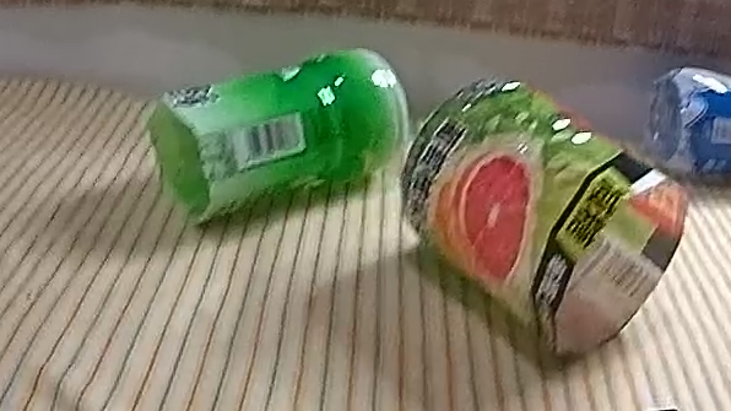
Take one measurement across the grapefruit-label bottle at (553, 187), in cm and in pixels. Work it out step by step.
Physical size ≈ 8.0 cm
Edges: (469, 286), (601, 132)
Size in the image = sqrt((601 - 469)^2 + (286 - 132)^2) = 203 px
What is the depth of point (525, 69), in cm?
48.2
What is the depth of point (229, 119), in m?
0.34
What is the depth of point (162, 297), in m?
0.31
